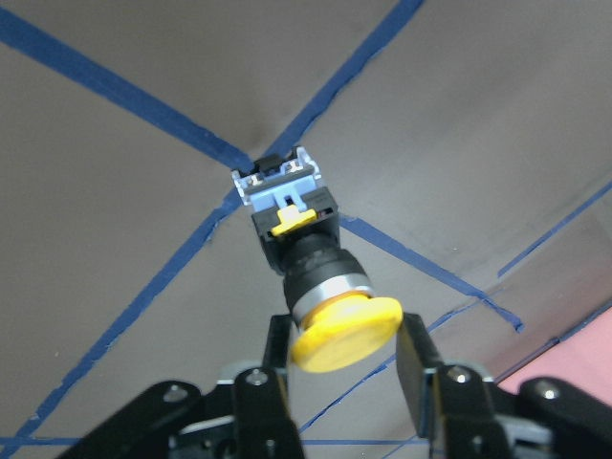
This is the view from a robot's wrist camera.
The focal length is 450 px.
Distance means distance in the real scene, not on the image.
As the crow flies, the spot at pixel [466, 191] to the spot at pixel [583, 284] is 10.8 inches.
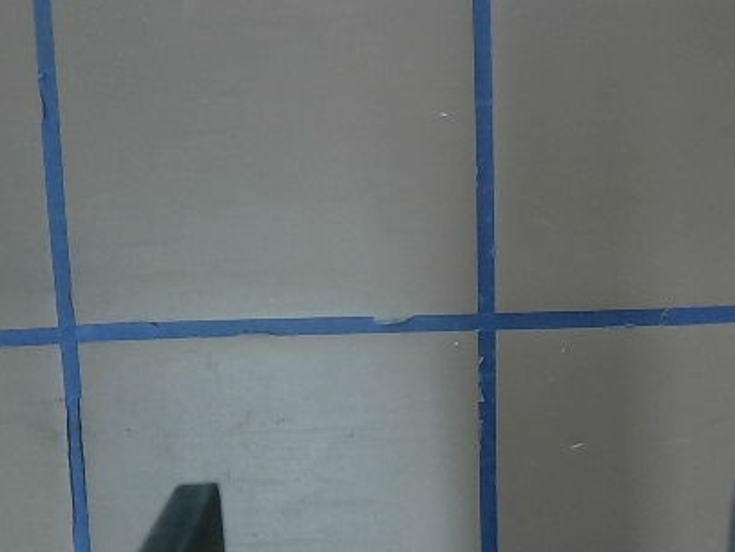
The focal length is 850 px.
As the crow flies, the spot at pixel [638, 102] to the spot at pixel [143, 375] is 12.4 inches.
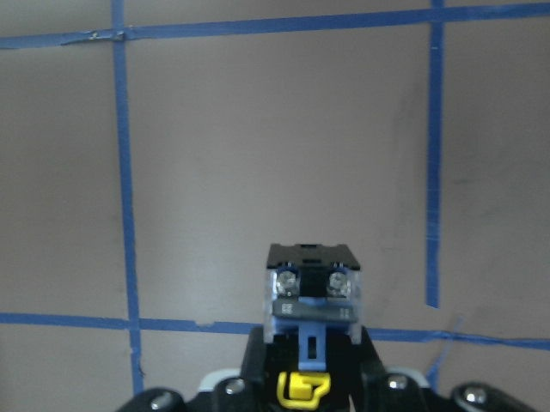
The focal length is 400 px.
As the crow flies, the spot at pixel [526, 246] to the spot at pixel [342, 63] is 7.4 inches.
